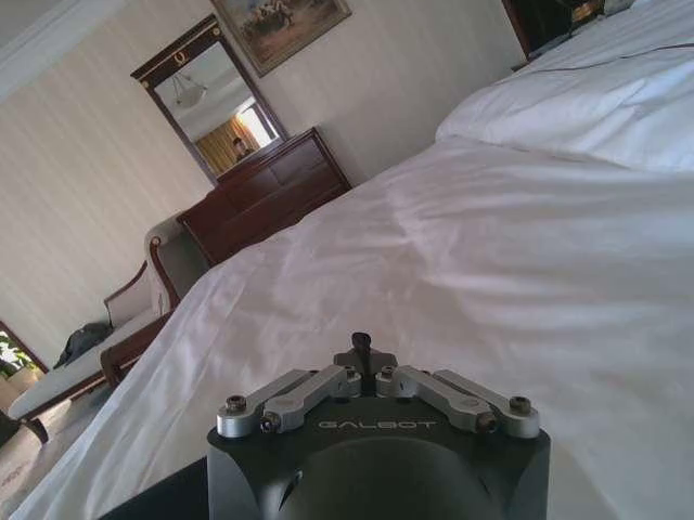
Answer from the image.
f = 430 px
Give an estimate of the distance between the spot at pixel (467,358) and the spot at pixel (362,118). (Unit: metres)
3.12
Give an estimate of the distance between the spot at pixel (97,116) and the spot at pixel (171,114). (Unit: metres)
0.60
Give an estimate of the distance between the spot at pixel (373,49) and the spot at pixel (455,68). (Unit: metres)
0.63
